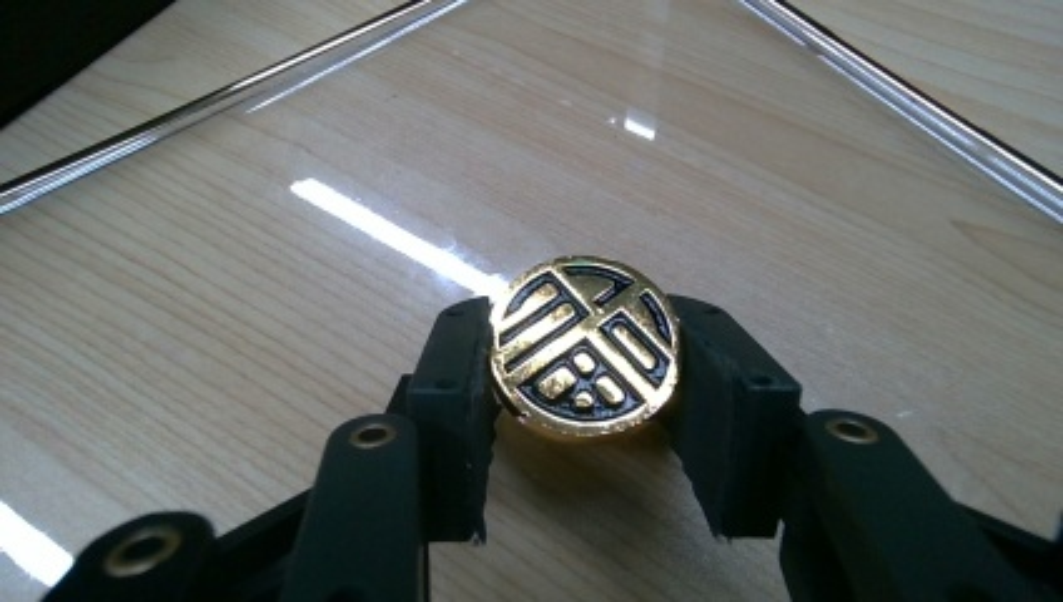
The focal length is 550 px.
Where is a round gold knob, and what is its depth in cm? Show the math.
Location: (585, 324)
Edges: (580, 256), (589, 434)
Apparent size = sqrt((589 - 580)^2 + (434 - 256)^2) = 178 px
Physical size: about 2.9 cm
Depth = focal length * physical size / apparent size = 550 * 2.9 / 178 = 9.0 cm
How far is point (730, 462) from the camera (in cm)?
7.1
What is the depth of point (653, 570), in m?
0.10
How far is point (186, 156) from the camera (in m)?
0.14
